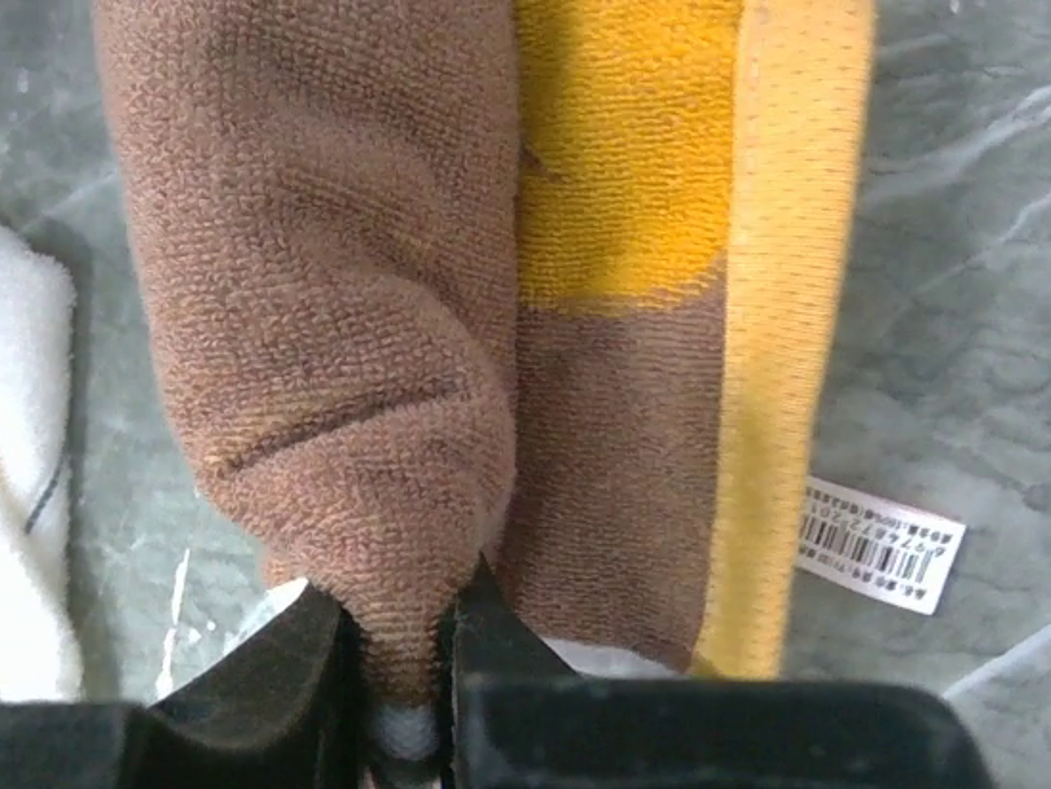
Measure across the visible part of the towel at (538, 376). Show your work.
Real size ≈ 9.8 cm
Edge pixels: (159, 376), (820, 376)
Apparent size = 820 - 159 = 661 px
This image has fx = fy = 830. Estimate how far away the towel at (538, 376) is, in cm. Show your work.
Distance from the camera = focal length × real size / apparent size = 830 × 9.8 / 661 = 12.3 cm
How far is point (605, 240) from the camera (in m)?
0.143
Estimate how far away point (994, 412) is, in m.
0.122
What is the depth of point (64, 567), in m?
0.264
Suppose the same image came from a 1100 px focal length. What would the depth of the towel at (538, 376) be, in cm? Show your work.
Distance from the camera = focal length × real size / apparent size = 1100 × 9.8 / 661 = 16.3 cm
